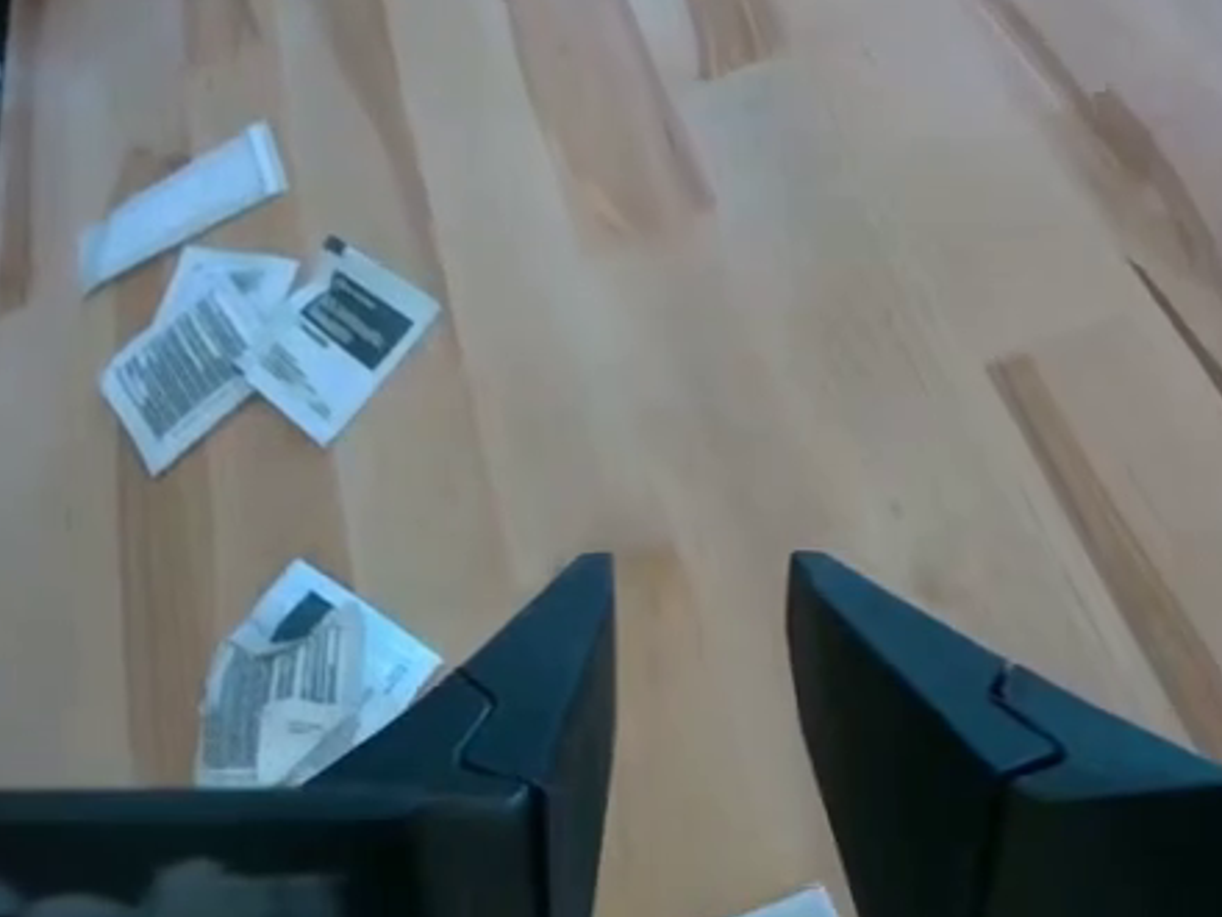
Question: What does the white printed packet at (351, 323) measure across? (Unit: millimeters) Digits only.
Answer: 55

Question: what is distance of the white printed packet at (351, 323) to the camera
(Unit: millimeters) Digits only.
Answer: 287

